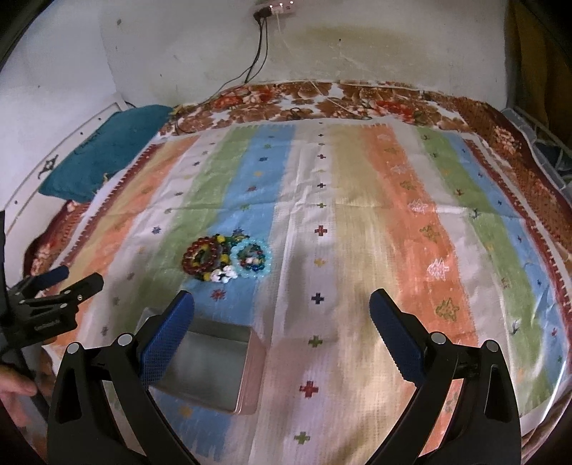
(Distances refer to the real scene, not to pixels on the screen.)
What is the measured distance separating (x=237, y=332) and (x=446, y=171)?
1.874 ft

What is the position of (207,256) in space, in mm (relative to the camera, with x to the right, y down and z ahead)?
(-126, 36, 337)

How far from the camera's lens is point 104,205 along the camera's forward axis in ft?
1.693

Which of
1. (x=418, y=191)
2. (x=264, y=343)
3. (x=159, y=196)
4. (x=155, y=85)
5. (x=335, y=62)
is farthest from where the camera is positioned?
(x=155, y=85)

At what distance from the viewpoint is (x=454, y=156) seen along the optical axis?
470 millimetres

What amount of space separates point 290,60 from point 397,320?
1000 mm

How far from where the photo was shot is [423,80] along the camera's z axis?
654mm

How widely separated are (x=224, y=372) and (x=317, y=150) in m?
0.498

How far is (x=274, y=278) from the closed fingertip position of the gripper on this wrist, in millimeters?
178

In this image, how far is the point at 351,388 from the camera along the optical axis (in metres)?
0.189

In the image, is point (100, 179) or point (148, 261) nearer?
point (148, 261)

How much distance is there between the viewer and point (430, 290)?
256 millimetres

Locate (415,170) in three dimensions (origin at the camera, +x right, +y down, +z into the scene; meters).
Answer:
(0.307, -0.149, 0.440)

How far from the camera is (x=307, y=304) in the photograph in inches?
10.63

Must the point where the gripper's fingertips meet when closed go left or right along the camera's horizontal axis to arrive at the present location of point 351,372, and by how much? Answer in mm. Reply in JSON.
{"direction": "right", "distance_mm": 72}

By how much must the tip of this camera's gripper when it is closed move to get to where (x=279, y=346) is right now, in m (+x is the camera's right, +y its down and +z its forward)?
(-0.008, 0.099, 0.110)

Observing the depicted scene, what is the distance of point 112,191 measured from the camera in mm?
565

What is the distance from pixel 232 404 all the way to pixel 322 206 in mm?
332

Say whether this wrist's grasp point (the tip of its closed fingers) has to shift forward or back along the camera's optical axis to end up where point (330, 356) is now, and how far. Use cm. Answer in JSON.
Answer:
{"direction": "forward", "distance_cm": 8.9}

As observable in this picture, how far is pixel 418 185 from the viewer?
401mm

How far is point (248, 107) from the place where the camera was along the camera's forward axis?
2.550ft

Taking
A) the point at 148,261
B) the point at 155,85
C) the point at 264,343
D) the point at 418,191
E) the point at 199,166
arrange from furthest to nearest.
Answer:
1. the point at 155,85
2. the point at 199,166
3. the point at 418,191
4. the point at 148,261
5. the point at 264,343

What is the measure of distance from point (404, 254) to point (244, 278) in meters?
0.243

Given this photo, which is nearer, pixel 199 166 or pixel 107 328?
pixel 107 328

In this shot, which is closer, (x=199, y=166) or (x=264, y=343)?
(x=264, y=343)

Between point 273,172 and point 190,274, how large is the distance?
0.280 m

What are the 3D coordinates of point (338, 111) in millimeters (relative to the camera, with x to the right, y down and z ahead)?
(185, -430, 672)
